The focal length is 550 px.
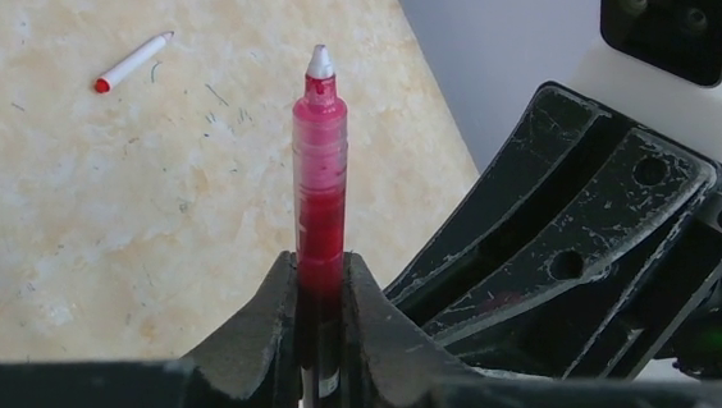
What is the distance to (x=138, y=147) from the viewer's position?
360mm

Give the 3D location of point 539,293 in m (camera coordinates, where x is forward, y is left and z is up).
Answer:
(0.150, -0.047, -0.024)

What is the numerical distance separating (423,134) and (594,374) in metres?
0.513

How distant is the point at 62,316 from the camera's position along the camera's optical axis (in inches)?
11.57

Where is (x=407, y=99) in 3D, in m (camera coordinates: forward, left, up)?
(0.660, -0.054, 0.125)

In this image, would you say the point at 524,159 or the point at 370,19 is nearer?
the point at 524,159

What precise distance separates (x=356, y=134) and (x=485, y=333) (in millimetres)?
411

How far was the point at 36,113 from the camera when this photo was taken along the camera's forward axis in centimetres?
31.2

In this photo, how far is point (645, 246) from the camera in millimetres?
157

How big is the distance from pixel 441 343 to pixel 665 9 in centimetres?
11.3

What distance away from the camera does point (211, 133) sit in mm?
413

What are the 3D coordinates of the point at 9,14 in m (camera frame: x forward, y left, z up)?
(0.315, 0.212, 0.114)

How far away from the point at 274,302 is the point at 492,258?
80mm

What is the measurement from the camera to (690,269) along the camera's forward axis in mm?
166

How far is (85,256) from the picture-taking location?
313mm

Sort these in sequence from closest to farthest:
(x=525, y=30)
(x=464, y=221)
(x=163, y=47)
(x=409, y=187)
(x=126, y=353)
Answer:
(x=464, y=221) < (x=126, y=353) < (x=163, y=47) < (x=409, y=187) < (x=525, y=30)

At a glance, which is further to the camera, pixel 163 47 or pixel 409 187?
pixel 409 187

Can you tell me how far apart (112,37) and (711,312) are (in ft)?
1.234

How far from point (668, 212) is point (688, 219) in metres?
0.014

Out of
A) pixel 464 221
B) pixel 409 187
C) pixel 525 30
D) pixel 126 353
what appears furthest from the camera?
pixel 525 30

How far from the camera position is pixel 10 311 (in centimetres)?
27.4

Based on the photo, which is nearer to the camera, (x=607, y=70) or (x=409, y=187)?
(x=607, y=70)

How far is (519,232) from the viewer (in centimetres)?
16.8
